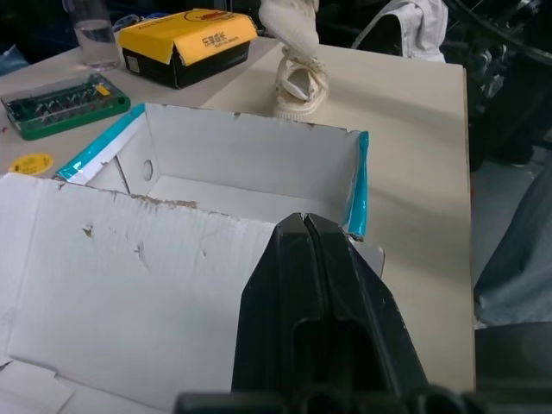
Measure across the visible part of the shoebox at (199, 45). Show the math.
Physical size: about 24.0 cm
Endpoints: (125, 64), (255, 31)
Apparent size = sqrt((255 - 125)^2 + (64 - 31)^2) = 134 px
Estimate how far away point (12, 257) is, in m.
0.21
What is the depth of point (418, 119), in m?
0.49
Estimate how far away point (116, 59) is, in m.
0.60
